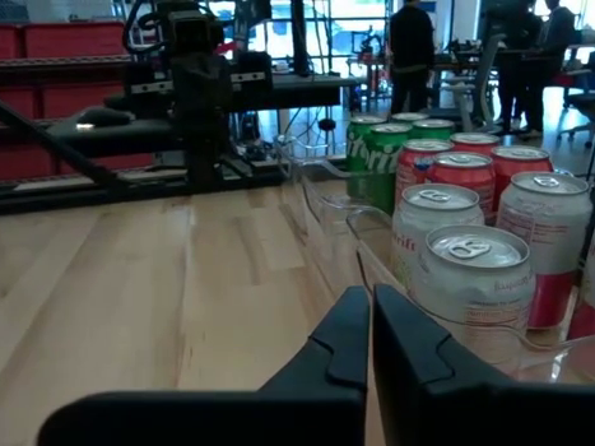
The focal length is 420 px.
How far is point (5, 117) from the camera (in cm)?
59.3
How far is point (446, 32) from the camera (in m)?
4.370
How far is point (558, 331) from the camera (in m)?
0.343
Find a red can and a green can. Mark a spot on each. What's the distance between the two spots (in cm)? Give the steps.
Red can: pixel (463, 170), depth ≈ 37.5 cm
Green can: pixel (435, 129), depth ≈ 55.2 cm
Difference in the image plane ≈ 8.4 cm
Depth difference = 55.2 - 37.5 = 17.7 cm
Straight-line distance = √(difference in the image plane² + depth difference²) = √(8.4² + 17.7²) = 19.6 cm
